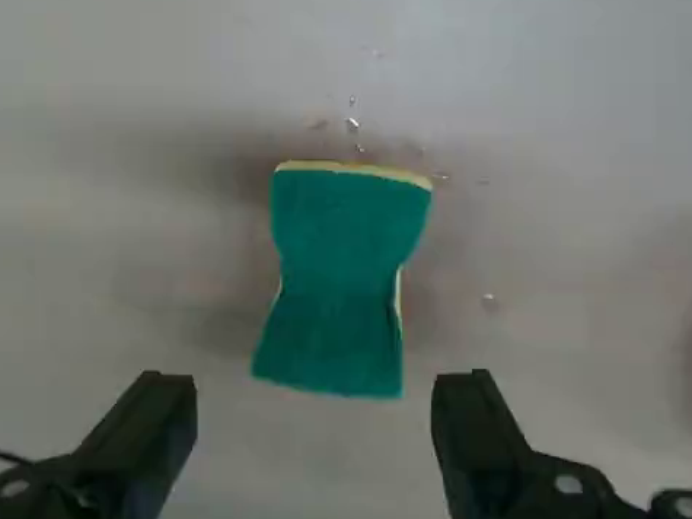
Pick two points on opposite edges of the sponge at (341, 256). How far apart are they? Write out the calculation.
Actual size ≈ 10.0 cm
Edges: (324, 391), (354, 166)
Size in the image = √((354 − 324)² + (391 − 166)²) = 227 px
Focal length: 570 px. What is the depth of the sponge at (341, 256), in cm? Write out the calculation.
Depth = focal length × actual size ÷ size in the image = 570 × 10.0 ÷ 227 = 25.1 cm
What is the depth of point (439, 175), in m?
0.263
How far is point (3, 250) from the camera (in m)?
0.271
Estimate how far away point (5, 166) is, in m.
0.262
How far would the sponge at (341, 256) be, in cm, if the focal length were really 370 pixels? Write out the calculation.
Depth = focal length × actual size ÷ size in the image = 370 × 10.0 ÷ 227 = 16.3 cm
